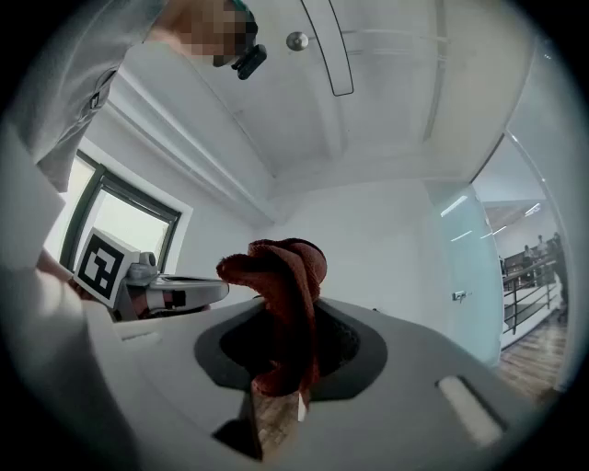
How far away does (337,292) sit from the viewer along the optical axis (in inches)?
55.84

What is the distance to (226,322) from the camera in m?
0.065

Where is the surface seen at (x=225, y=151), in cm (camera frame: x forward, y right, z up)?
(168.4, -97.7, 114.7)

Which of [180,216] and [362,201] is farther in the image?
[362,201]

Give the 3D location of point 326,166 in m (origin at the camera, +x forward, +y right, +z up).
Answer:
(2.164, 0.515, 1.093)

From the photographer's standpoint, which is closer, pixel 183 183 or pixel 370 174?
pixel 183 183

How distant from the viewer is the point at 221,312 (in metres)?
0.072

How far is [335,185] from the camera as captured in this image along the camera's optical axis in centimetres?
194.0

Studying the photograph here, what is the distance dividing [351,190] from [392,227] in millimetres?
734

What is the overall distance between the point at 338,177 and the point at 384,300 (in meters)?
1.743

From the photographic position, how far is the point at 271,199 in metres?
2.309

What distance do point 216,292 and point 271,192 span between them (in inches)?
94.55

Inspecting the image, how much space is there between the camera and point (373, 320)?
0.065m

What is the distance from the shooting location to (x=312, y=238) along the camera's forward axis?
69.29 inches

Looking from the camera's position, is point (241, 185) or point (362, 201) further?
point (362, 201)

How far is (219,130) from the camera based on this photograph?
1.553 m

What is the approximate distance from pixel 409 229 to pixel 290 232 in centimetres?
150.2

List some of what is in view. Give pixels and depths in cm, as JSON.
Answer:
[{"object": "cloth", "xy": [287, 303], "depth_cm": 8.9}]
